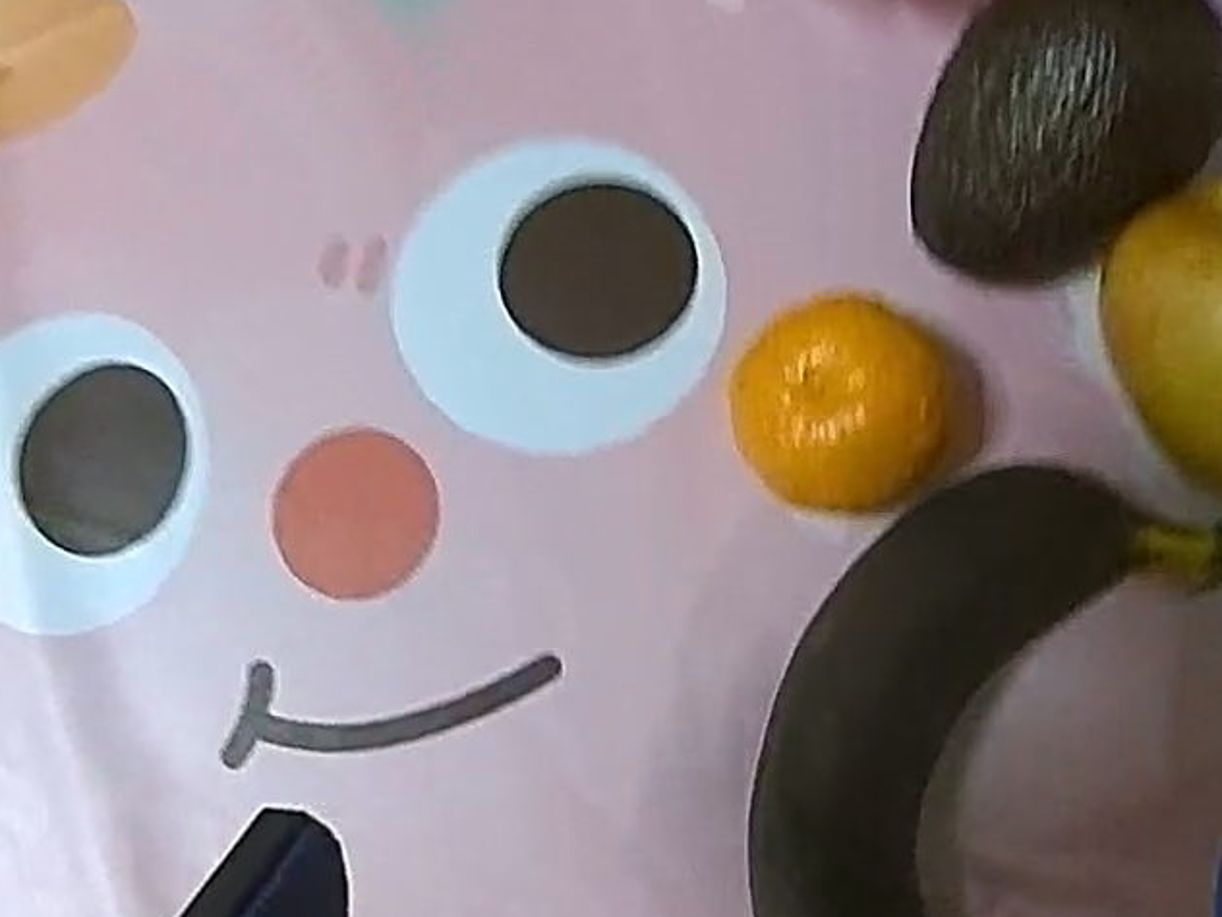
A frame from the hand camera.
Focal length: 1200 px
Which way, left or right, should the small orange at [845, 393] be pushed, as seen from the camera, to bring it to the middle of the picture?
left

Which half of the photo could you skip when looking for the avocado at [1081, 97], left or right?
left

Answer false or true: the small orange at [845, 393] is to the right of the avocado at [1081, 97].
false

